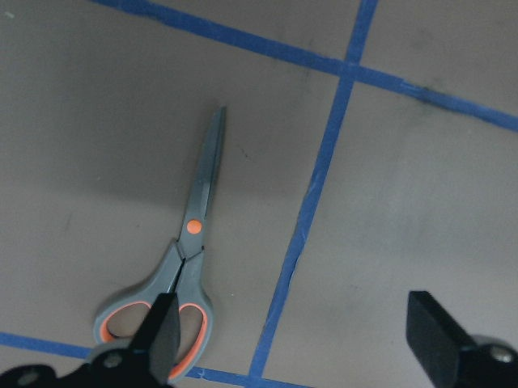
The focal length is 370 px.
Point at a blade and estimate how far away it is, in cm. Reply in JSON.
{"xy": [202, 189], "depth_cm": 23.9}
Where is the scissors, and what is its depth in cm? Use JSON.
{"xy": [176, 274], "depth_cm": 24.8}
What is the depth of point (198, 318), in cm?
26.2
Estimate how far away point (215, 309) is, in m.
0.266
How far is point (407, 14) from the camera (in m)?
0.228
